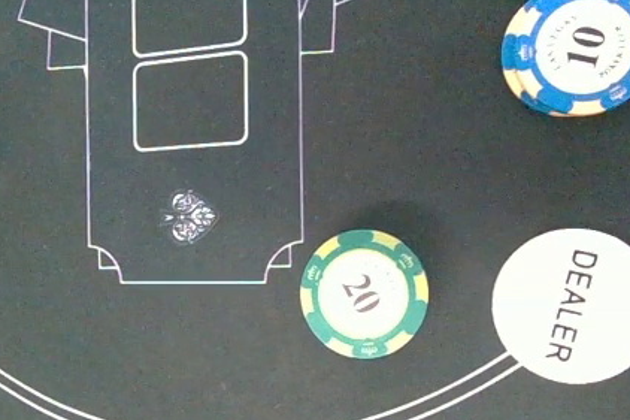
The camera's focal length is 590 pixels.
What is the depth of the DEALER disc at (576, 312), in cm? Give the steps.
Physical span ≈ 4.7 cm
Opposite edges: (576, 229), (576, 384)
Apparent span = 384 - 229 = 155 px
Distance = focal length × physical span / apparent span = 590 × 4.7 / 155 = 17.9 cm
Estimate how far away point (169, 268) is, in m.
0.218
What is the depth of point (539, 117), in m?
0.181
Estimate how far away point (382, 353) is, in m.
0.179
